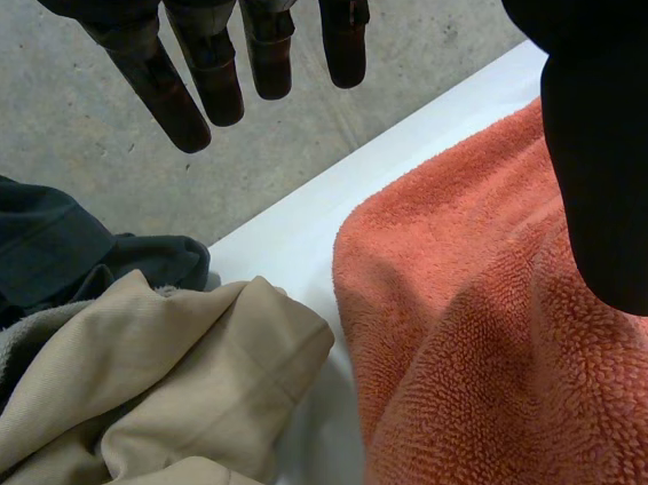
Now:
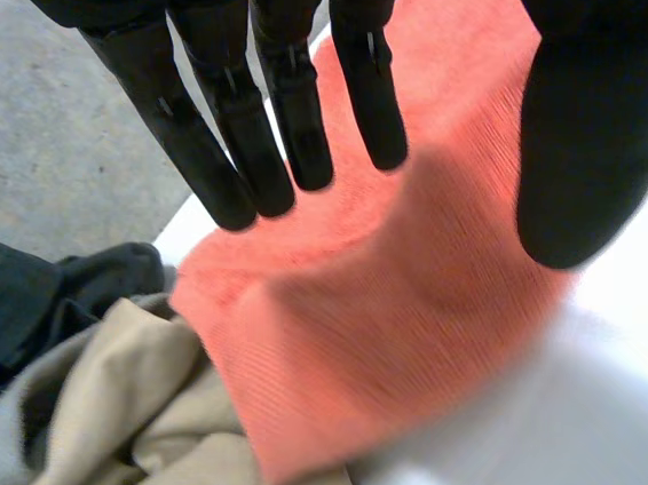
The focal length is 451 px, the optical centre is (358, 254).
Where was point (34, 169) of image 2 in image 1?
[131, 149]
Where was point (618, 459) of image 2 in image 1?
out of view
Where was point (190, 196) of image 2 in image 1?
[257, 214]
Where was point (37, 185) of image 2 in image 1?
[127, 163]
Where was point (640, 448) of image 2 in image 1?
out of view
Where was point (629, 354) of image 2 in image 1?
out of view
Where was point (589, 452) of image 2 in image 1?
out of view
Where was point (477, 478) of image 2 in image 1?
out of view
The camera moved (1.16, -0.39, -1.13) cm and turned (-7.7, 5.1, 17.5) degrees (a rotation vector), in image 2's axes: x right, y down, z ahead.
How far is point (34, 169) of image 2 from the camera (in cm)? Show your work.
In image 1: (131, 149)
Lens distortion: small
With the camera's turn undone = (131, 149) rotated by (7.7, -5.1, -17.5) degrees = (37, 163)
Disparity in y = 163 - 169 = -6 px, too small to triangulate
Estimated depth ≈ 49.4 cm
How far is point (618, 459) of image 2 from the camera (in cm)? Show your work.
In image 1: out of view, so can't triangulate
Estimated depth ≈ 12.9 cm
